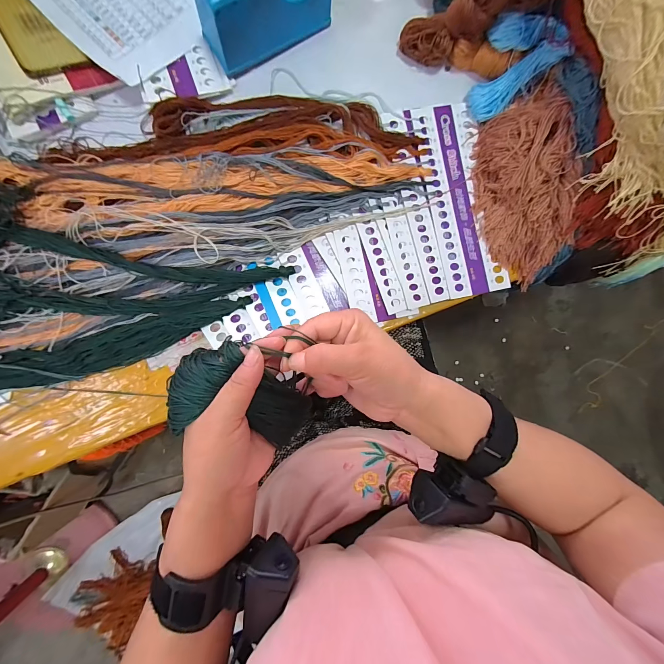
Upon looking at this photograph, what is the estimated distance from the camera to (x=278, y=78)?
1.183ft

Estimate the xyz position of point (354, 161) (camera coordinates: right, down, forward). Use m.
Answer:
(0.026, -0.200, 0.351)

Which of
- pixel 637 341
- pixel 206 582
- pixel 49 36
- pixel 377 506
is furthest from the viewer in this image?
pixel 637 341

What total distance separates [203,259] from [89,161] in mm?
168

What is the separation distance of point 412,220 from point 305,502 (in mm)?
346

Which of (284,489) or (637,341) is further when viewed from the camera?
(637,341)

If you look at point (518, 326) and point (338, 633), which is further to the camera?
point (518, 326)

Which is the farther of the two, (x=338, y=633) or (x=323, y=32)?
(x=323, y=32)

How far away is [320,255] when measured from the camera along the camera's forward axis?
1.192 ft

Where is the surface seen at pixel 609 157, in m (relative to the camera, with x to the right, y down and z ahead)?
(0.271, -0.170, 0.291)

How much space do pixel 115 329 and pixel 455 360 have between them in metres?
0.909

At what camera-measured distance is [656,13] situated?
23.2 cm

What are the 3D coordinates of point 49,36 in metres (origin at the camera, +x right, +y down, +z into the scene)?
(-0.303, -0.316, 0.320)

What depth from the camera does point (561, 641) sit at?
0.141 meters

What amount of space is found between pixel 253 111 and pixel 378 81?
0.160m

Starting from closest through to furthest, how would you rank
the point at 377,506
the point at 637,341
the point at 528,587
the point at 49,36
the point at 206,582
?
the point at 528,587 < the point at 206,582 < the point at 377,506 < the point at 49,36 < the point at 637,341

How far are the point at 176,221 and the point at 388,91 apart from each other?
0.998 feet

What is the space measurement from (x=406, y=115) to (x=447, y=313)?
2.243ft

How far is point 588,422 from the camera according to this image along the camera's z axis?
3.108 ft

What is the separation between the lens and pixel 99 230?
32.5cm

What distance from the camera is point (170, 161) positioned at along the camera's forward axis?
33.6 centimetres

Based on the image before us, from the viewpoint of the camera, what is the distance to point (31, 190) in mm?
320

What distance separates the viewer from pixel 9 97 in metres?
0.314
